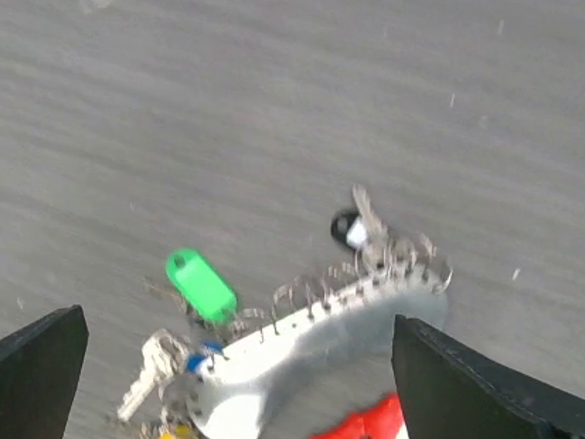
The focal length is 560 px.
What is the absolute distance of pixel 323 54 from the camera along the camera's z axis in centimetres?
35.0

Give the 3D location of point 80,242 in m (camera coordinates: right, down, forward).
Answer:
(-0.125, 0.014, 0.317)

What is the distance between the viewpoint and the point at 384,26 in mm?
355

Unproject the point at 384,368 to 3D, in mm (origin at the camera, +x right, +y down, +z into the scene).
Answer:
(49, 80, 294)

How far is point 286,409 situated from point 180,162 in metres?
0.156

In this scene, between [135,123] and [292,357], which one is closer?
[292,357]

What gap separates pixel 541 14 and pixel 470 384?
0.319 meters

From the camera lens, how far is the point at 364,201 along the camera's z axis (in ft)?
1.052

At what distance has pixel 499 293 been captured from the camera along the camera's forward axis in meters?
0.306

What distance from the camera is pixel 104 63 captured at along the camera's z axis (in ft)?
1.155

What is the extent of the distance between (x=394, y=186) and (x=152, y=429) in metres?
0.191

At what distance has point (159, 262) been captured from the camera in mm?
313

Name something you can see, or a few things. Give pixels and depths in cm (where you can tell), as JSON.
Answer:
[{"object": "bare silvery key", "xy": [146, 377], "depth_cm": 29.3}, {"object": "keyring", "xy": [357, 327]}]

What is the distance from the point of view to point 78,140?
0.337m

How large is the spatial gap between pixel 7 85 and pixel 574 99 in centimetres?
34.6

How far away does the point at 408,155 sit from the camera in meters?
0.330

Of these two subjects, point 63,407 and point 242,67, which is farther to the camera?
point 242,67
